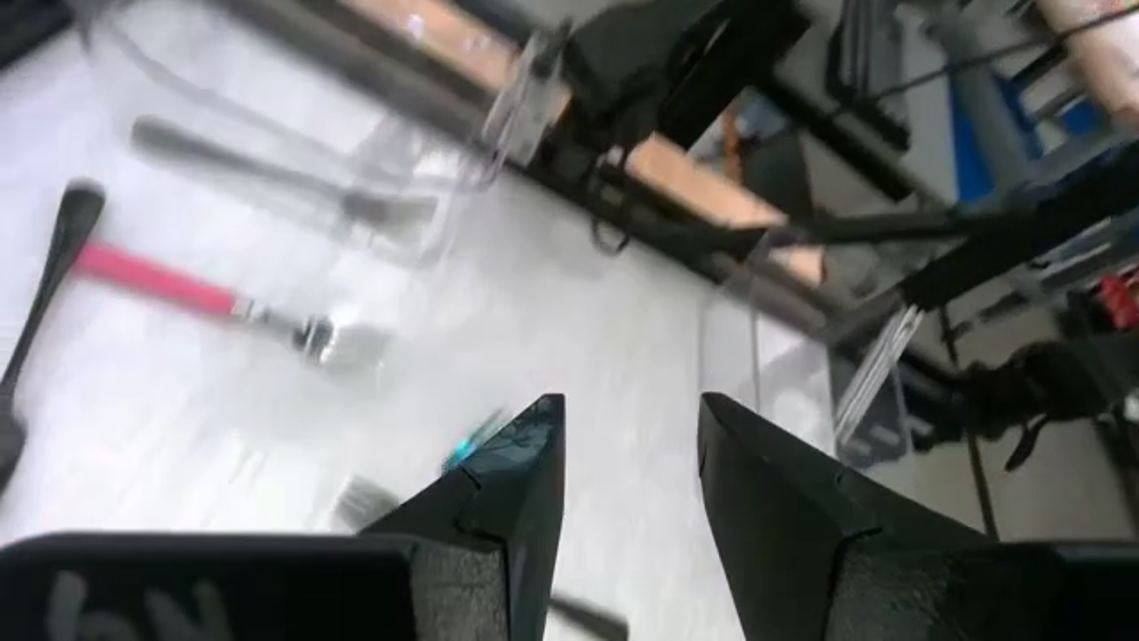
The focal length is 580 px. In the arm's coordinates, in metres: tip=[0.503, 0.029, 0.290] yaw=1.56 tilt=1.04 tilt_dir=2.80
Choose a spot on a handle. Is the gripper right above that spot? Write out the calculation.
Handle: at (104, 260)
Where the gripper would land: (347, 622)
Gap right in the picture ≈ -0.181 m
Gap up in the picture ≈ 0.177 m
Picture right, in the arm's axes = (cos(yaw), sin(yaw)) = (cos(1.56), sin(1.56)) = (0.011, 1.000)
Picture up, in the arm's axes = (-sin(yaw), cos(yaw)) = (-1.000, 0.011)
Move = gap right * picture right + gap up * picture up = -0.181 * (0.011, 1.000) + 0.177 * (-1.000, 0.011) = (-0.179, -0.179) m
Target = tip + move = (0.503, 0.029) + (-0.179, -0.179) = (0.324, -0.150) m
Distance to move = sqrt((-0.179)^2 + (-0.179)^2) = 0.253 m
Lined up (within 0.02 m)? 0.253 >= 0.02, so no
